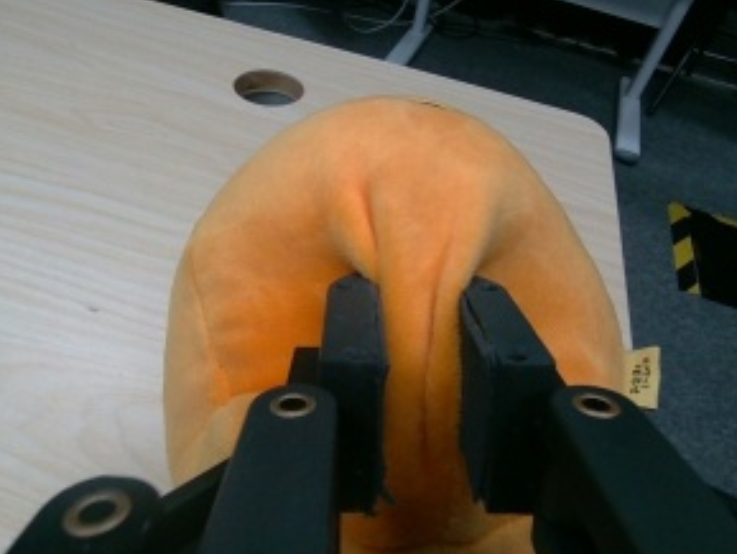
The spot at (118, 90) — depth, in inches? 14in
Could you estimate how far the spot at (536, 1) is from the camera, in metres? 2.12m
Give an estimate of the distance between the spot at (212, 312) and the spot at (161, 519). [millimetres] 55mm
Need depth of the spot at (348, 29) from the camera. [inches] 75in
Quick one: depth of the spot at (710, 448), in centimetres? 98cm
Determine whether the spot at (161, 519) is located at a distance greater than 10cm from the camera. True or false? False
